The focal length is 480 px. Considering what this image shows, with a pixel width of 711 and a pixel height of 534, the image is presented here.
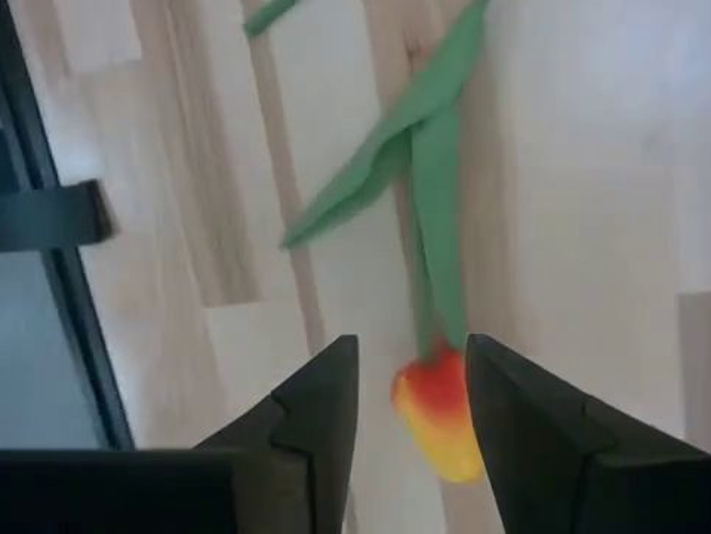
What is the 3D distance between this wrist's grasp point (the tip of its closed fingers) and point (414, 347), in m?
0.077

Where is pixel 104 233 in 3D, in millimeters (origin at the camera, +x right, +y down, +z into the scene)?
(-107, -14, 207)

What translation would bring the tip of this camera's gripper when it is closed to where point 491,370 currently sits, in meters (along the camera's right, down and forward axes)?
(0.012, 0.000, -0.021)

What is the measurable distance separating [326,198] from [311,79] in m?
0.042

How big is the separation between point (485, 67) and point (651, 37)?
50 mm

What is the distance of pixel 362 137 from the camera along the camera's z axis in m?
0.172

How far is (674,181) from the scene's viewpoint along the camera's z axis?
15.1 centimetres

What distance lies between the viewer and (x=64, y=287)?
0.218 meters

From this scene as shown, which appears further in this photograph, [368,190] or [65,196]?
[65,196]

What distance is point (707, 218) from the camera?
0.151 m

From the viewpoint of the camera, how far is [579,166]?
0.157 meters

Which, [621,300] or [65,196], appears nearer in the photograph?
[621,300]

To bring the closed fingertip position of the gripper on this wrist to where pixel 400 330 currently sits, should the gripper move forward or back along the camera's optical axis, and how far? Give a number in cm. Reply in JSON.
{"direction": "forward", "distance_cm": 7.6}

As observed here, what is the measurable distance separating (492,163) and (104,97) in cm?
15.4

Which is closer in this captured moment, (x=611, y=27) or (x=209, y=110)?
(x=611, y=27)

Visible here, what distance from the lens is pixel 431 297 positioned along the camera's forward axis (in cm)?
17.4

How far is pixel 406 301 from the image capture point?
181 mm

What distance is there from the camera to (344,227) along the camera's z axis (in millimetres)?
181

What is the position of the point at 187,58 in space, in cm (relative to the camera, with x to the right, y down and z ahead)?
(-6.3, -7.8, 18.2)

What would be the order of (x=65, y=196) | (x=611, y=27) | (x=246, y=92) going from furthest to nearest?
(x=65, y=196) → (x=246, y=92) → (x=611, y=27)

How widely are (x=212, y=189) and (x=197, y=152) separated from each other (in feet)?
0.050

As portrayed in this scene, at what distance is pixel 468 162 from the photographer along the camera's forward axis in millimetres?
165

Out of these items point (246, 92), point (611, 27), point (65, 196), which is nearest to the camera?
point (611, 27)

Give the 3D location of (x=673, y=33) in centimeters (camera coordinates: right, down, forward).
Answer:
(9.6, -7.1, 14.3)

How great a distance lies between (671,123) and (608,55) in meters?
0.029

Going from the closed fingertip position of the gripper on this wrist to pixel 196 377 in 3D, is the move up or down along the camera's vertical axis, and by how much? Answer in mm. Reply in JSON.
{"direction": "down", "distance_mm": 29}

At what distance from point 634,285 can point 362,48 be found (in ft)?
0.405
